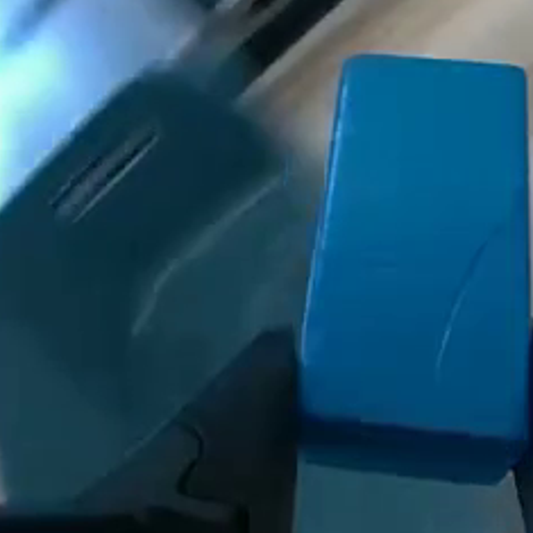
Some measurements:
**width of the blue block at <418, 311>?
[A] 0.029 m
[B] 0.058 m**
[A] 0.029 m

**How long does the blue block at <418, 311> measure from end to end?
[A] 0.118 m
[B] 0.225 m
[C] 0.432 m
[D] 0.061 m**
[D] 0.061 m

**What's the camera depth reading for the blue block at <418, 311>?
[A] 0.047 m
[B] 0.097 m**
[B] 0.097 m

